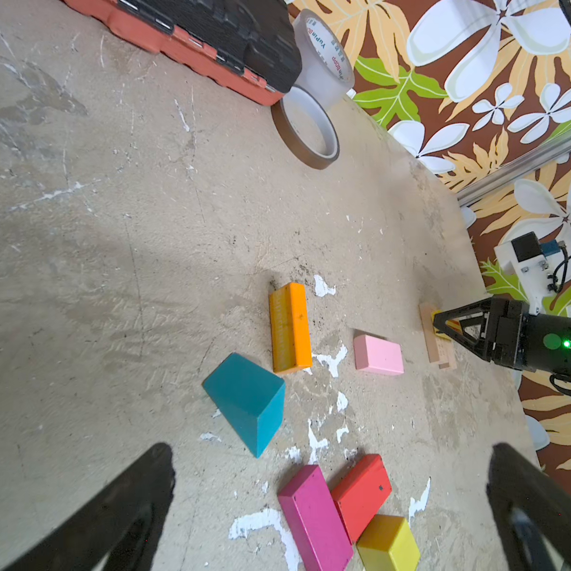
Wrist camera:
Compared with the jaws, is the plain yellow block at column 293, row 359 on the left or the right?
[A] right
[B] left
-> B
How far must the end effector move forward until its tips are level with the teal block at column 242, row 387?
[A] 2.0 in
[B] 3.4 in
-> B
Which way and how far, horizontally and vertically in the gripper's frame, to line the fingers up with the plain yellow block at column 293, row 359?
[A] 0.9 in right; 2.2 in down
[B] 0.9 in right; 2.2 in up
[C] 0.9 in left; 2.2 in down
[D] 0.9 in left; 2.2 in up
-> C
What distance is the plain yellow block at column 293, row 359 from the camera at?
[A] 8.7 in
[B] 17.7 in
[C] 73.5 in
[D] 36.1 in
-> A
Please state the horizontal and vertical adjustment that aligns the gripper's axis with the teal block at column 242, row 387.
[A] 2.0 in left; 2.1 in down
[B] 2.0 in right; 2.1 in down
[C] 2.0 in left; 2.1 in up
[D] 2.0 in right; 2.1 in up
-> A
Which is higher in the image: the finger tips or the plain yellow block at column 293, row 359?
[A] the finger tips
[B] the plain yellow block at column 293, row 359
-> B
